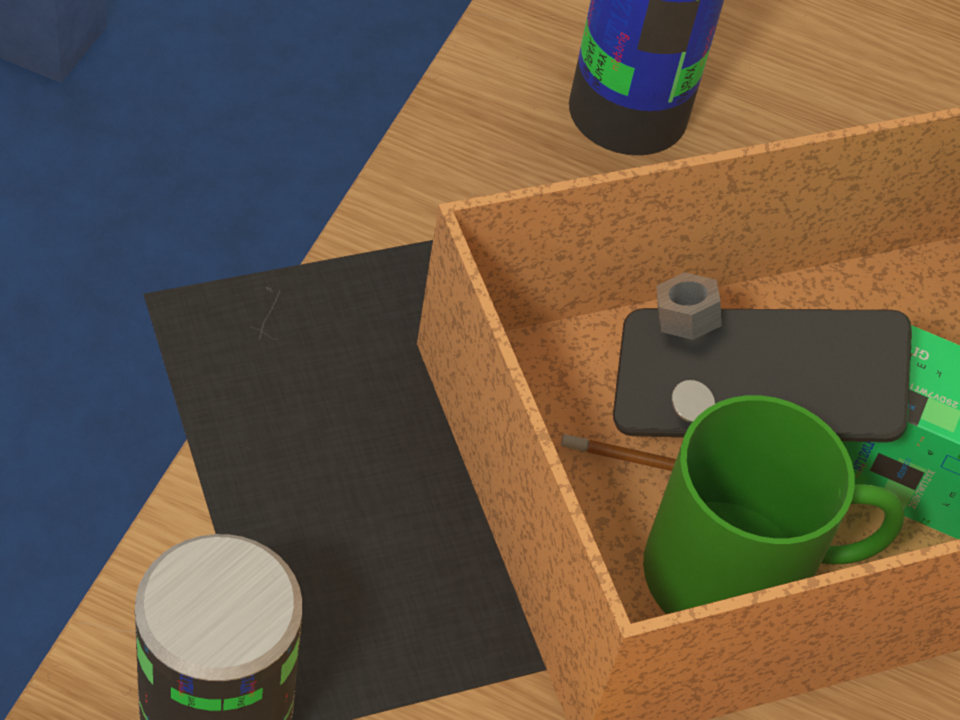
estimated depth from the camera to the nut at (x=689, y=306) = 1043 millimetres
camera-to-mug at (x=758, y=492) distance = 1056 millimetres
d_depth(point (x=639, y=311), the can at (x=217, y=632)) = 201 millimetres
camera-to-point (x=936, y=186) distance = 1158 millimetres
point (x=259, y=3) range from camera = 2537 millimetres
